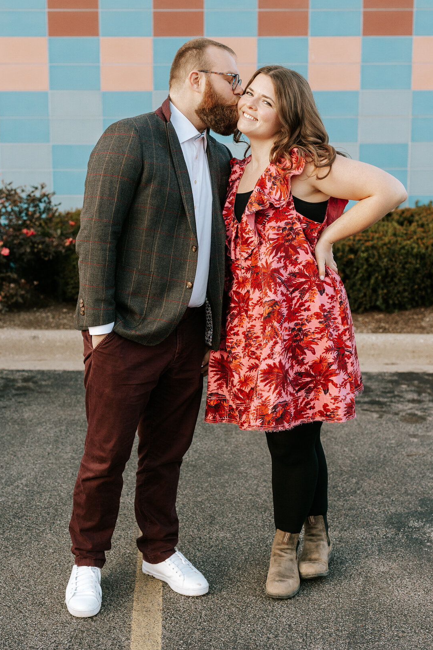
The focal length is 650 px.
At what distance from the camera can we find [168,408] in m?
2.56

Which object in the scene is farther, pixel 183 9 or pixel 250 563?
pixel 183 9

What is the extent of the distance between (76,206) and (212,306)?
6.40 metres

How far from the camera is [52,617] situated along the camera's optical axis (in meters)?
2.35

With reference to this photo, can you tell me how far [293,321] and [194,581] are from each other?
1066 millimetres

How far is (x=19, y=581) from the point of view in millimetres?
2564

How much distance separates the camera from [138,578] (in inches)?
104

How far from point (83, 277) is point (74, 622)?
4.00 feet

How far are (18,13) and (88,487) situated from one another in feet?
24.5

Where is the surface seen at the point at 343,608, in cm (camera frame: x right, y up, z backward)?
(47, -105, -243)

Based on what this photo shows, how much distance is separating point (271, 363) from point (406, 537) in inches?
46.7

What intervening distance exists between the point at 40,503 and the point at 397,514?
174cm

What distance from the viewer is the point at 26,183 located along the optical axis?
329 inches

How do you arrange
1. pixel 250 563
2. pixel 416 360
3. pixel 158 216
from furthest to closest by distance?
pixel 416 360
pixel 250 563
pixel 158 216

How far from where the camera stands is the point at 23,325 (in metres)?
6.51

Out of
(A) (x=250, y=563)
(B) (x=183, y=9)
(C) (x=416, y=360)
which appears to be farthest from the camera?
(B) (x=183, y=9)

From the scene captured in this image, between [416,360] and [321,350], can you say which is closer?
[321,350]

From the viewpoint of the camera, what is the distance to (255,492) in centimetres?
336

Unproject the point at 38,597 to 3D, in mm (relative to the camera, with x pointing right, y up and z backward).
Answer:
(-671, -1023, -2469)

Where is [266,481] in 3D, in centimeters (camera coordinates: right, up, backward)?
(27, -83, -349)

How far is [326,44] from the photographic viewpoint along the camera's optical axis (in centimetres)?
807

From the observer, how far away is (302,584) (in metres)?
2.62

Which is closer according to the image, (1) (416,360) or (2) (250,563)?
(2) (250,563)
